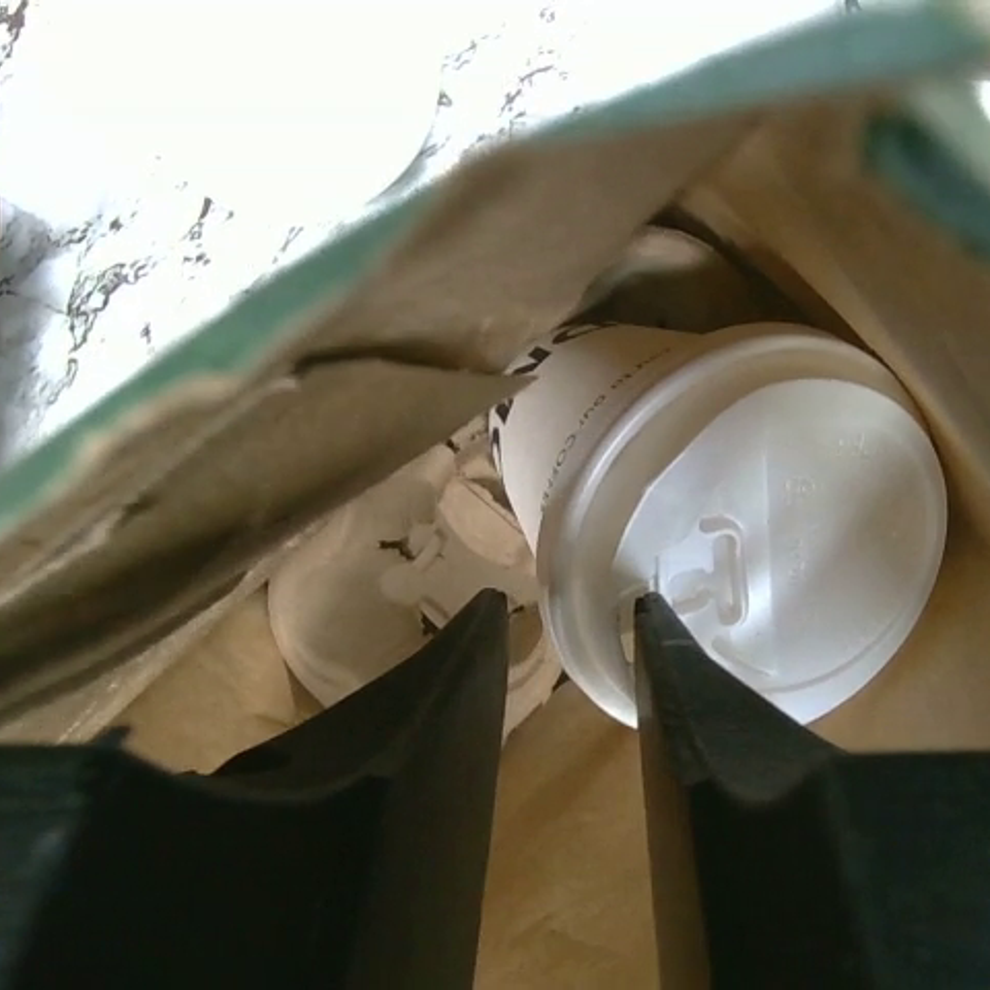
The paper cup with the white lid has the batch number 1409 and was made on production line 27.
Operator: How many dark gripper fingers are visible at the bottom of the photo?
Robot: Two gripper fingers
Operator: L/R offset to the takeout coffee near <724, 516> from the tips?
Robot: Should be 3 cm to the right.
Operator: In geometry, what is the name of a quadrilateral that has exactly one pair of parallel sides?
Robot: Such a quadrilateral is called a trapezoid, or a trapezium in British English.
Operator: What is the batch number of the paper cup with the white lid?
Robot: Batch number 1409
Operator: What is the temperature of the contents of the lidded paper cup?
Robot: The temperature of the cup's contents cannot be determined from the photo.
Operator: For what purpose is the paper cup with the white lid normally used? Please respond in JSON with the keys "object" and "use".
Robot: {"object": "lidded paper cup", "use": "holding a beverage to be carried and drunk"}
